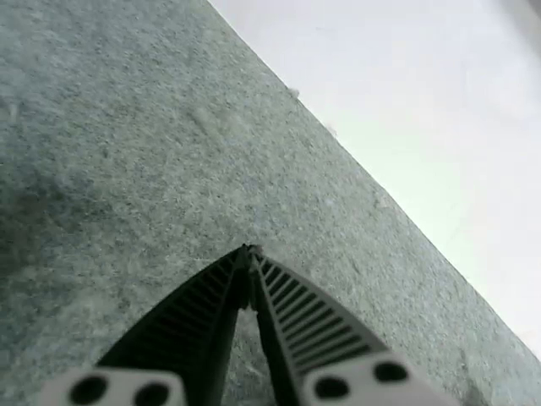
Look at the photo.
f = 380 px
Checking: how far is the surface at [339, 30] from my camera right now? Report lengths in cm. 39.5
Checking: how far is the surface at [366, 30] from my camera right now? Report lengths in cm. 38.8
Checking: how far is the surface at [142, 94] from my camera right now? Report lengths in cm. 27.1
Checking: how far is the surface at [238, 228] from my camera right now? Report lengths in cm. 27.1
